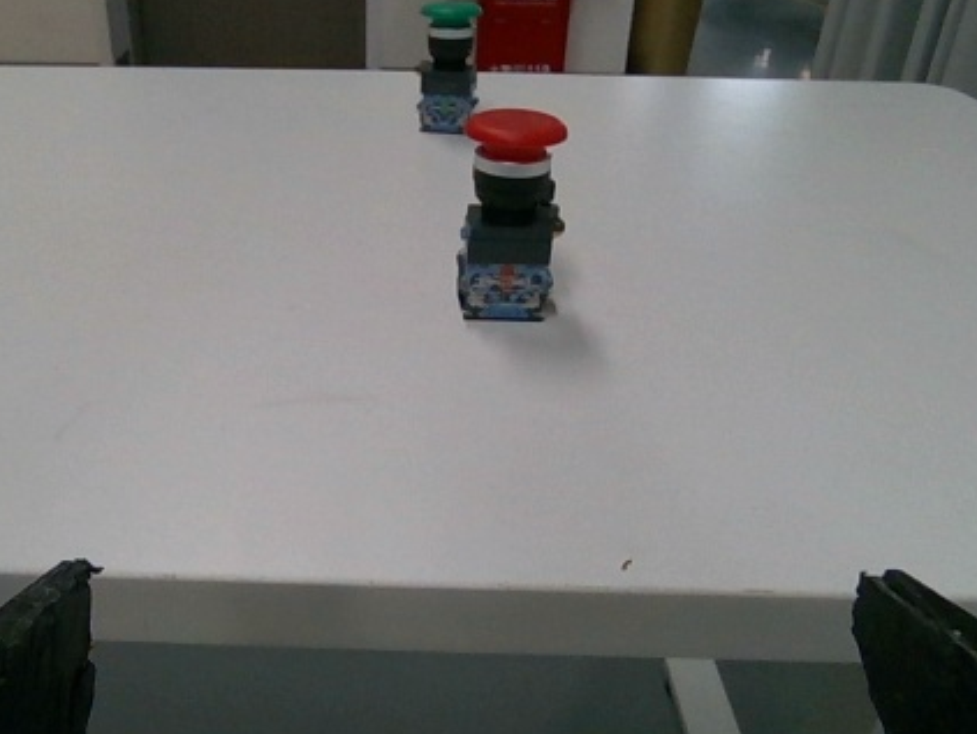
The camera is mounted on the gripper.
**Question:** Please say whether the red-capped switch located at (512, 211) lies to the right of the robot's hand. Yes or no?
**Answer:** yes

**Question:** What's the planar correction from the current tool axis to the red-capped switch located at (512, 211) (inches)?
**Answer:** right: 1.5 inches; down: 1.9 inches

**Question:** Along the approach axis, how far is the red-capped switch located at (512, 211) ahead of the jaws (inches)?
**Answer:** 10.2 inches

